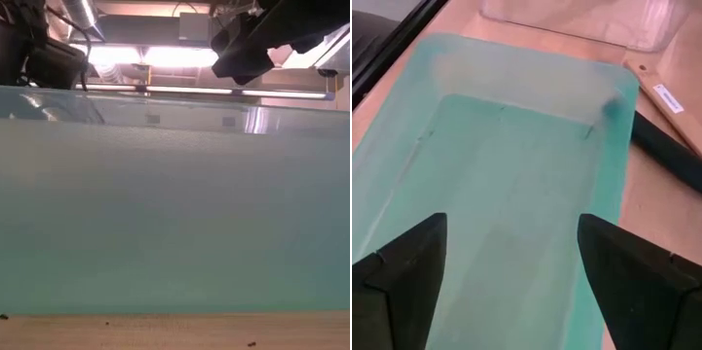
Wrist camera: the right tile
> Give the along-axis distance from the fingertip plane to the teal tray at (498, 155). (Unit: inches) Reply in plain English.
Projected onto the approach axis, the distance from the fingertips to the teal tray at (498, 155) comes to 7.5 in.
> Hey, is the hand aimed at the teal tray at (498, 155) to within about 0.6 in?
no
